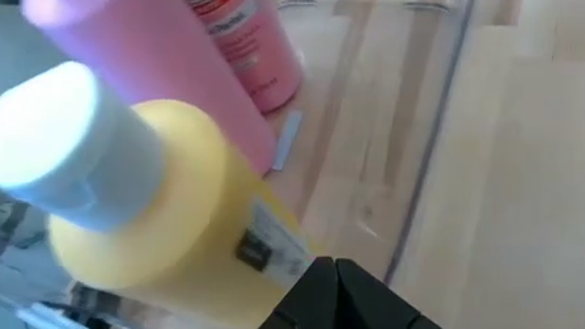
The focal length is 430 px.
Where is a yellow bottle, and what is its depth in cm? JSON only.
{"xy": [176, 235], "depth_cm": 9.1}
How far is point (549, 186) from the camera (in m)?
0.204
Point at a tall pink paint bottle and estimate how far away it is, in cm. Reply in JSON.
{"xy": [117, 17], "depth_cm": 14.0}
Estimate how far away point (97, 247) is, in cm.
9.2
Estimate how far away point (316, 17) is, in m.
0.291
